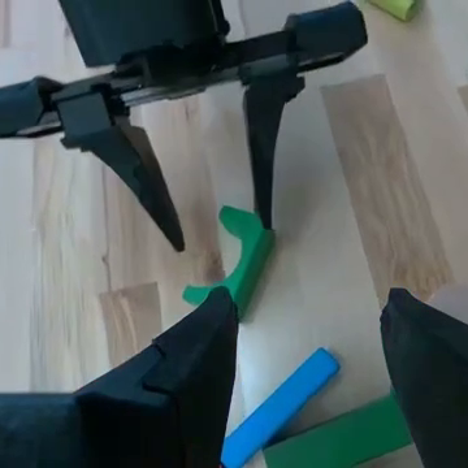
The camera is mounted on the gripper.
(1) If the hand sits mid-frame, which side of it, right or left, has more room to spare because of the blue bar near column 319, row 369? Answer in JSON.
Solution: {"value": "left"}
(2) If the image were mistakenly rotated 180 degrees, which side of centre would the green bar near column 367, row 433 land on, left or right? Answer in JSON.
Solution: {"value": "left"}
